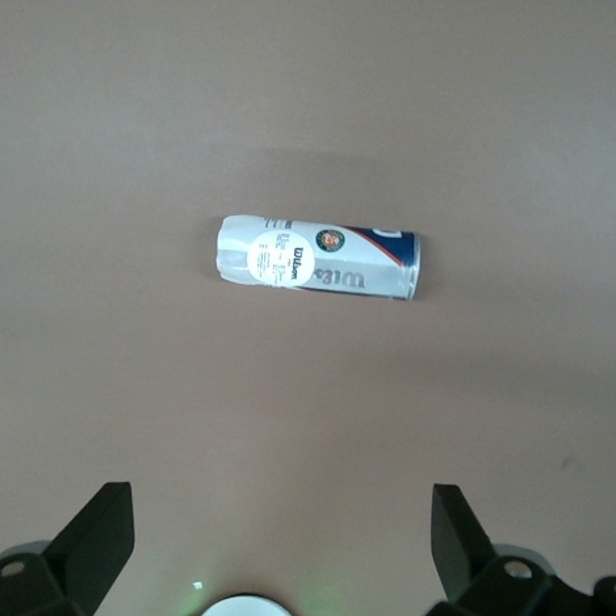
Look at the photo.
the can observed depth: 50.5 centimeters
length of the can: 20.3 centimeters
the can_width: 6.7 centimeters
